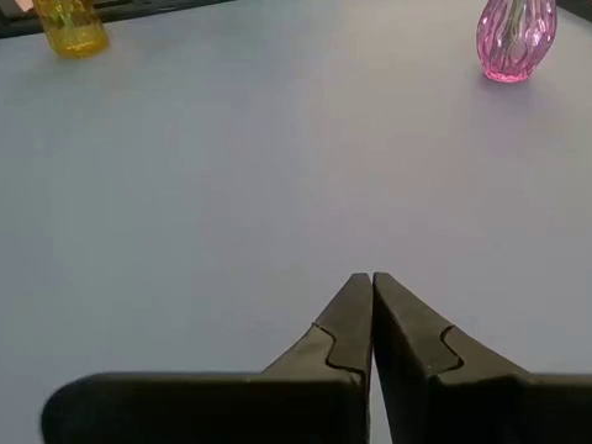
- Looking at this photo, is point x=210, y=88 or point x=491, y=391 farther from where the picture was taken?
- Point x=210, y=88 is further away.
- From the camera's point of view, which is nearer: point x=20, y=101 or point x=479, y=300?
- Point x=479, y=300 is nearer the lens.
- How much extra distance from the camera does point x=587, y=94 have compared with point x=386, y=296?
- Approximately 21.3 cm.
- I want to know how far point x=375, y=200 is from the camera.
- Roughly 25.3 cm from the viewpoint.
